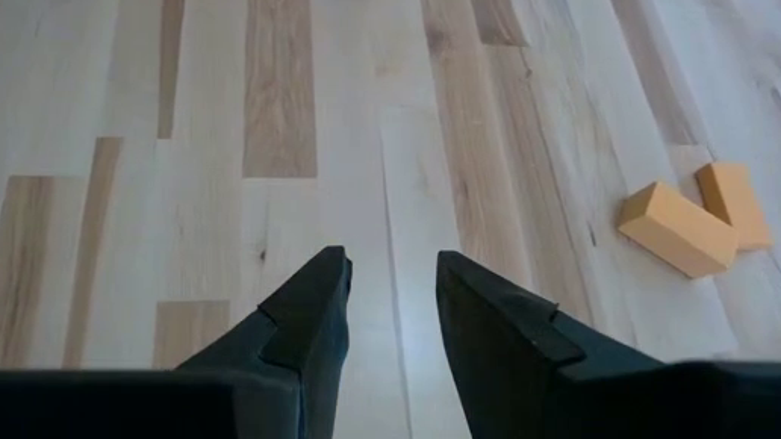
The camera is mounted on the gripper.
From this vantage point, how far off is the orange block at pixel x=663, y=221, in cm?
Answer: 30.5
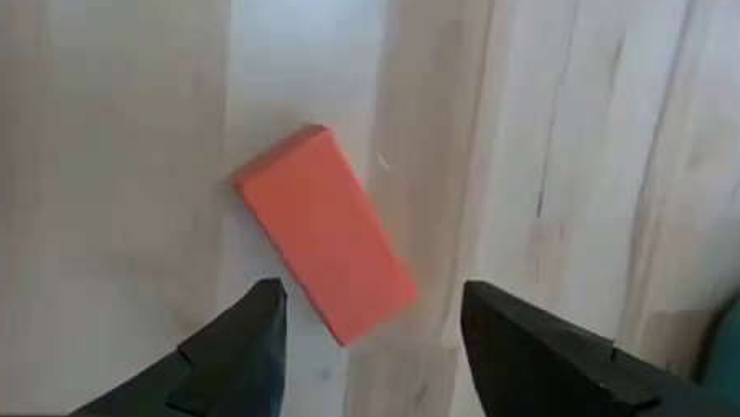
From this vantage point, how far off is the orange block, in cm?
Answer: 14.7
